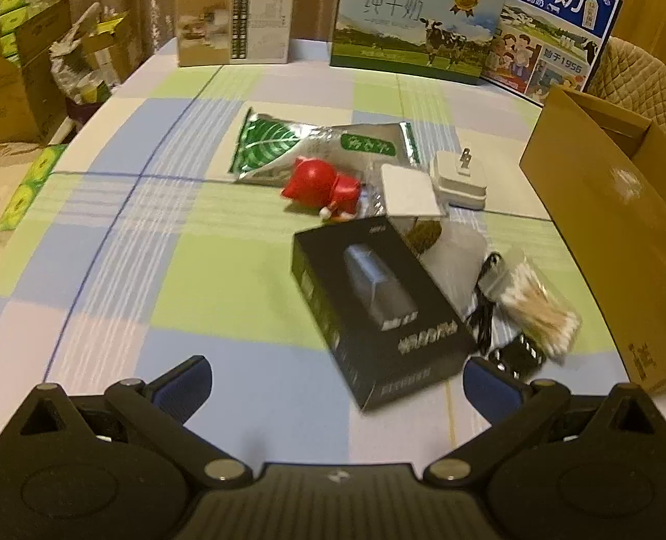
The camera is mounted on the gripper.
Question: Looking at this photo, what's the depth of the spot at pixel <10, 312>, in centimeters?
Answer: 24.0 cm

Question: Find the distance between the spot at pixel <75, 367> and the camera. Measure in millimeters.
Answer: 226 mm

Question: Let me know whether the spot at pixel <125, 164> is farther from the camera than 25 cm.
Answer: Yes

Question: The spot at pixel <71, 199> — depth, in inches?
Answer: 12.9 in

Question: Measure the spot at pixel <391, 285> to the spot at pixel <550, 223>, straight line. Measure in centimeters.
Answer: 26.5 cm

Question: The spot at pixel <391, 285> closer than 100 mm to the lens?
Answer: No

